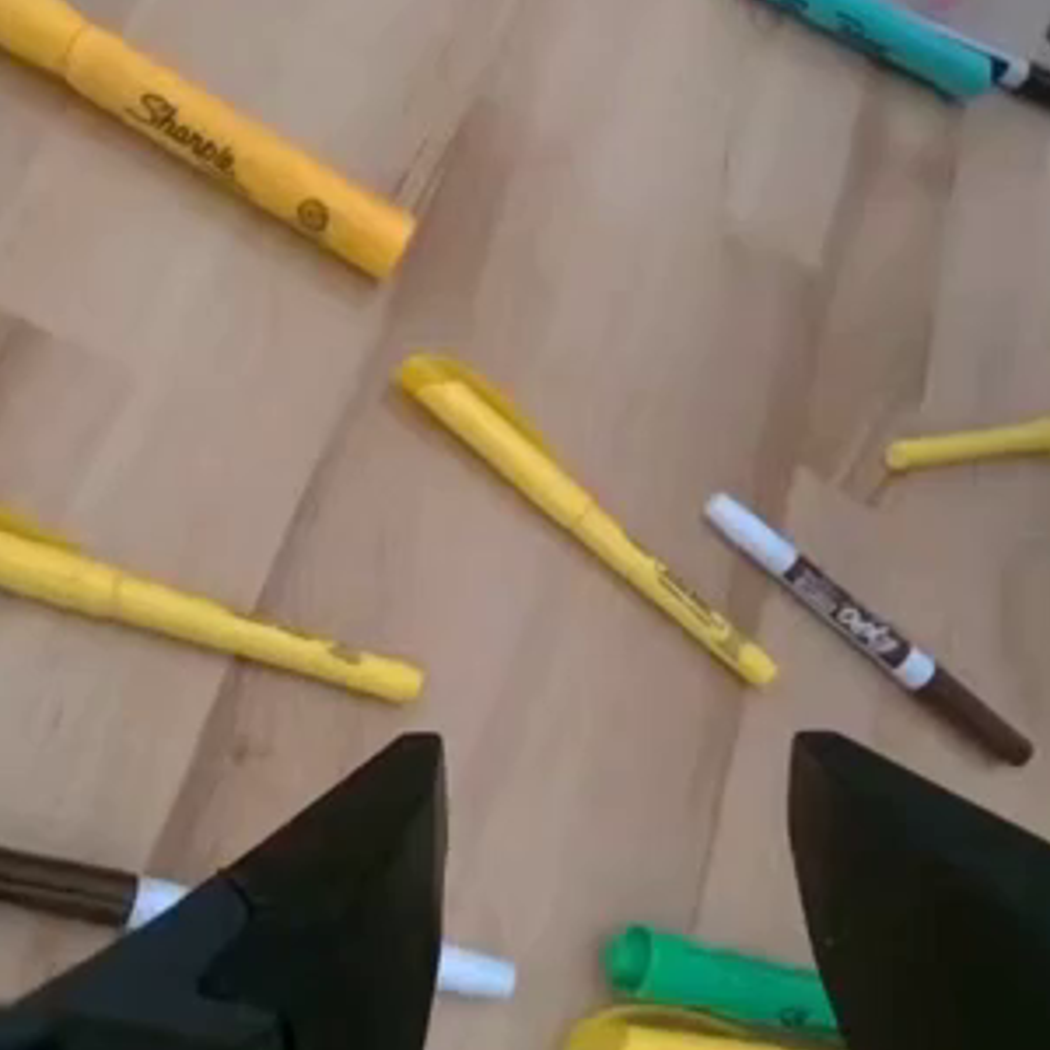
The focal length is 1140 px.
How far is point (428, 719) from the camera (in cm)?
28.3
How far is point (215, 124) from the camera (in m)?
0.283
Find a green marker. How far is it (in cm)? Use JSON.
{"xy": [666, 971], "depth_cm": 27.8}
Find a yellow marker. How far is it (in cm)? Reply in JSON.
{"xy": [439, 379], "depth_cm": 29.9}
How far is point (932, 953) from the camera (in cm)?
7.8
